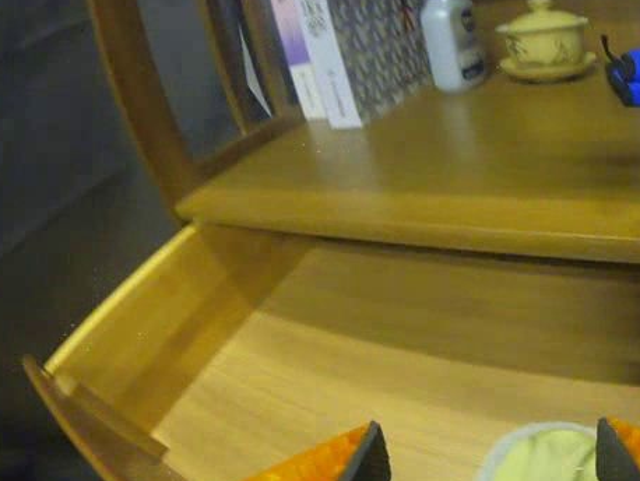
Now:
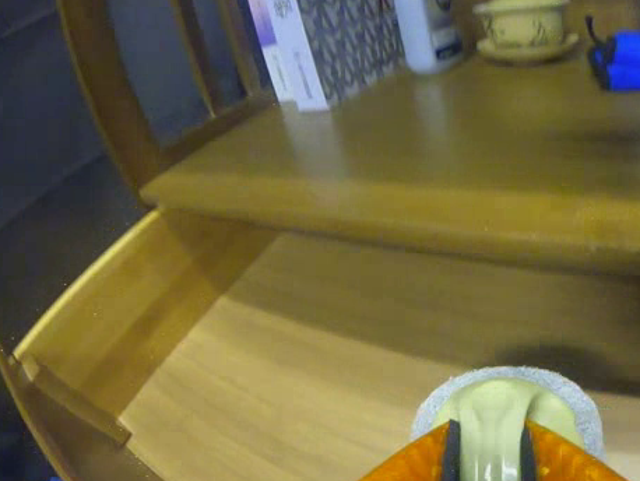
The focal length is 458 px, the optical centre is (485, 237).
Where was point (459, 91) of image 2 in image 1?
[485, 108]
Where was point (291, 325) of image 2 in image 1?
[330, 334]
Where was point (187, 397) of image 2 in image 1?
[229, 410]
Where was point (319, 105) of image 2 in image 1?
[352, 123]
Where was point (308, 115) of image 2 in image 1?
[340, 132]
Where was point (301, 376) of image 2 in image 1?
[344, 383]
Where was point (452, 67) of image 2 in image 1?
[477, 86]
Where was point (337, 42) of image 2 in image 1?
[368, 61]
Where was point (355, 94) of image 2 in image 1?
[385, 112]
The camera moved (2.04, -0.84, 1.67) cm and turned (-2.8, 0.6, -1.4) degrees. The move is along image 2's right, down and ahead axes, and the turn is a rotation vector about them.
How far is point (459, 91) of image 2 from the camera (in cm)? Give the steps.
Same point in image 1: (485, 108)
Lens distortion: too large to triangulate
Depth ≈ 32.6 cm
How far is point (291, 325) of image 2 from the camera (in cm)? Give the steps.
Same point in image 1: (330, 334)
Lens distortion: too large to triangulate
Depth ≈ 30.8 cm
